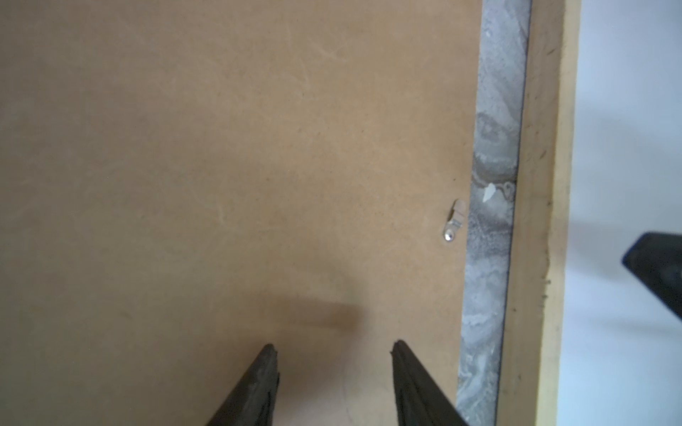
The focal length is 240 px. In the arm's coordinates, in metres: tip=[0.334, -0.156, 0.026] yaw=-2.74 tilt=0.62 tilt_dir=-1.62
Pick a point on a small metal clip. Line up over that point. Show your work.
Small metal clip: pixel (453, 225)
Where the gripper would land: (322, 340)
Offset right in the picture ≈ 0.075 m
Offset up in the picture ≈ 0.049 m
Picture right, in the arm's axes = (cos(yaw), sin(yaw)) = (cos(-2.74), sin(-2.74)) = (-0.920, -0.391)
Picture up, in the arm's axes = (-sin(yaw), cos(yaw)) = (0.391, -0.920)
Move = offset right × picture right + offset up × picture up = 0.075 × (-0.920, -0.391) + 0.049 × (0.391, -0.920) = (-0.050, -0.074) m
Goal = tip + move = (0.334, -0.156) + (-0.050, -0.074) = (0.284, -0.230) m
Length of the move = √((-0.050)² + (-0.074)²) = 0.089 m
Lined up before the move (within 0.02 m)? 0.089 ≥ 0.02, so no
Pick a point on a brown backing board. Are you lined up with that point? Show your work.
Brown backing board: pixel (235, 154)
Where the gripper would land: (322, 340)
Offset right in the picture ≈ -0.039 m
Offset up in the picture ≈ 0.077 m
Picture right, in the arm's axes = (cos(yaw), sin(yaw)) = (cos(-2.74), sin(-2.74)) = (-0.920, -0.391)
Picture up, in the arm's axes = (-sin(yaw), cos(yaw)) = (0.391, -0.920)
Move = offset right × picture right + offset up × picture up = -0.039 × (-0.920, -0.391) + 0.077 × (0.391, -0.920) = (0.066, -0.056) m
Goal = tip + move = (0.334, -0.156) + (0.066, -0.056) = (0.400, -0.212) m
Length of the move = √(0.066² + (-0.056)²) = 0.087 m
Lined up (within 0.02 m)? 0.087 ≥ 0.02, so no
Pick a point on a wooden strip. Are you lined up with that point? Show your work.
Wooden strip: pixel (531, 343)
Where the gripper would land: (322, 340)
Offset right in the picture ≈ 0.111 m
Offset up in the picture ≈ -0.010 m
Picture right, in the arm's axes = (cos(yaw), sin(yaw)) = (cos(-2.74), sin(-2.74)) = (-0.920, -0.391)
Picture up, in the arm's axes = (-sin(yaw), cos(yaw)) = (0.391, -0.920)
Move = offset right × picture right + offset up × picture up = 0.111 × (-0.920, -0.391) + (-0.010) × (0.391, -0.920) = (-0.106, -0.034) m
Goal = tip + move = (0.334, -0.156) + (-0.106, -0.034) = (0.228, -0.190) m
Length of the move = √((-0.106)² + (-0.034)²) = 0.111 m
Lined up (within 0.02 m)? 0.111 ≥ 0.02, so no
